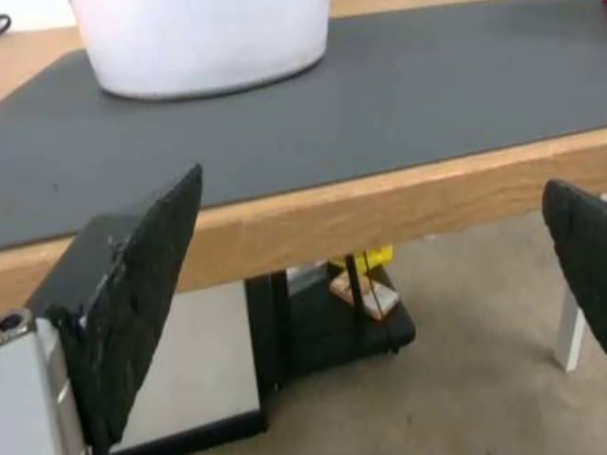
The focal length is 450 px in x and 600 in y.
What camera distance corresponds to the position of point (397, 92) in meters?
0.300

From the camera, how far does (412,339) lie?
1.212 metres

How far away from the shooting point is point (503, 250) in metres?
1.539

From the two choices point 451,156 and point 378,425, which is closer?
point 451,156

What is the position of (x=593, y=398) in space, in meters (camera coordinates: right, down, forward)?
(0.725, 0.320, 1.061)

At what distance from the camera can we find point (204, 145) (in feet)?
0.829

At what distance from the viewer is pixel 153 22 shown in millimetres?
291

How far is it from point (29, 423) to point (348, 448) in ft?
3.468

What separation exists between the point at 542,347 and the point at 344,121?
1.162 meters

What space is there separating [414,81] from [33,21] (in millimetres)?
697

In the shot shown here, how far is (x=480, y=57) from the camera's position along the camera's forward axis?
1.146 feet

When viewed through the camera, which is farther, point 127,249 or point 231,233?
point 231,233

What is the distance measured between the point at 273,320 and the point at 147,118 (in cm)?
94.2

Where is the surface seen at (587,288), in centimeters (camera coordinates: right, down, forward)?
(6.9, 1.1, 10.2)

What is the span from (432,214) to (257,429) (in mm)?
990

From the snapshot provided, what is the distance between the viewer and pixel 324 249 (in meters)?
0.213

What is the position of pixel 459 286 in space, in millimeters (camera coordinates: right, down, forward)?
(509, 143, 1413)

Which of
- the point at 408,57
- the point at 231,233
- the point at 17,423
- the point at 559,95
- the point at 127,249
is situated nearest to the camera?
the point at 17,423

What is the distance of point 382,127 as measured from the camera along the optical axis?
0.829 feet

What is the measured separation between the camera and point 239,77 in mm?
320

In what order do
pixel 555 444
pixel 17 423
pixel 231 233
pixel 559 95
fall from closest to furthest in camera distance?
pixel 17 423 → pixel 231 233 → pixel 559 95 → pixel 555 444

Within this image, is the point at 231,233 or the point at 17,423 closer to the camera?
the point at 17,423

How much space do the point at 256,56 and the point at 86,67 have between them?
217 mm
